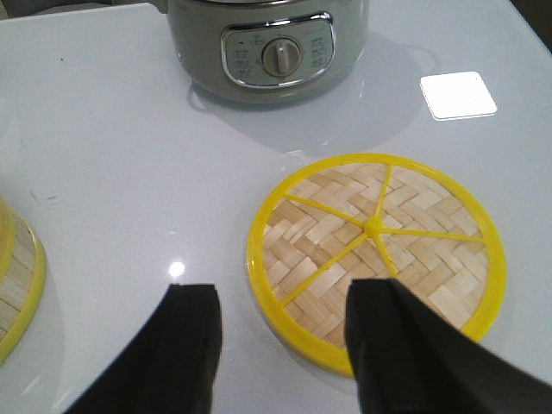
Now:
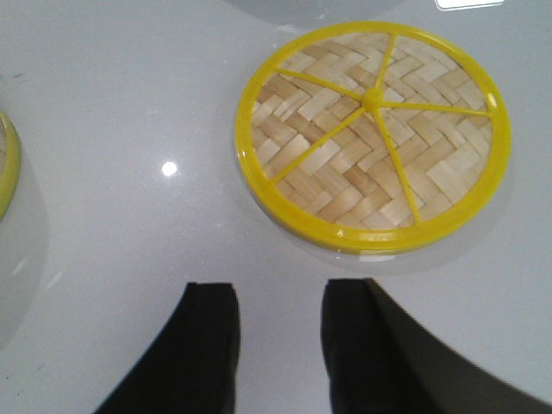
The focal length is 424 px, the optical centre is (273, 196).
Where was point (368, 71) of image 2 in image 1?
[368, 199]
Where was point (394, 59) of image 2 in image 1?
[392, 188]
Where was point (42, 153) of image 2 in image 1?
[66, 272]
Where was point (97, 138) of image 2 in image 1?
[119, 257]
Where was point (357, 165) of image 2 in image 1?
hidden
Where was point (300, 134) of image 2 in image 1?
[308, 257]
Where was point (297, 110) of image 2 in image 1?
[305, 234]
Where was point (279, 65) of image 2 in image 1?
[287, 191]
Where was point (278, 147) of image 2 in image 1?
[287, 268]
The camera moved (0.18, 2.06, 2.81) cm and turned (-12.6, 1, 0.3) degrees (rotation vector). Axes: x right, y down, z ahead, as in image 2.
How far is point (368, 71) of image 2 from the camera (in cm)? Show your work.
Match in image 1: (368, 199)
Lens distortion: small
Corrected for the turn = (368, 199) rotated by (12.6, -1, -0.3) degrees = (362, 104)
Parallax in y = 104 - 71 = 33 px
Pixels from centre = 104 - 196 = -92 px
Depth = (focal length * move down - pixels from centre * move ahead) / parallax = (424 * 2.06 - (-92) * 2.81) / 33 = (873.44 - (-258.52)) / 33 = 1131.96 / 33 = 34.3 cm
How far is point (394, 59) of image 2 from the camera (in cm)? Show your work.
Match in image 1: (392, 188)
Lens distortion: small
Corrected for the turn = (392, 188) rotated by (12.6, -1, -0.3) degrees = (387, 92)
Parallax in y = 92 - 59 = 33 px
Pixels from centre = 92 - 196 = -104 px
Depth = (focal length * move down - pixels from centre * move ahead) / parallax = (424 * 2.06 - (-104) * 2.81) / 33 = (873.44 - (-292.24)) / 33 = 1165.68 / 33 = 35.3 cm
